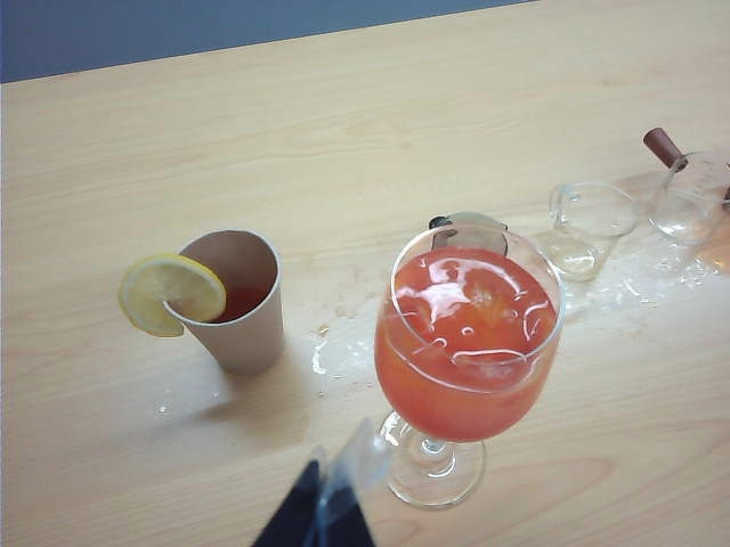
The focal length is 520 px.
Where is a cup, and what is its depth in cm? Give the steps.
Position in the image: (594, 213)
Opposite edges: (549, 199), (613, 249)
Size in the image = √((613 − 549)² + (249 − 199)²) = 81 px
Physical size ≈ 7.4 cm
Distance = focal length × physical size ÷ size in the image = 520 × 7.4 ÷ 81 = 47.5 cm
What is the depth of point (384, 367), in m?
0.215
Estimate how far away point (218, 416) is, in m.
0.371
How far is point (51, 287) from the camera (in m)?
0.436
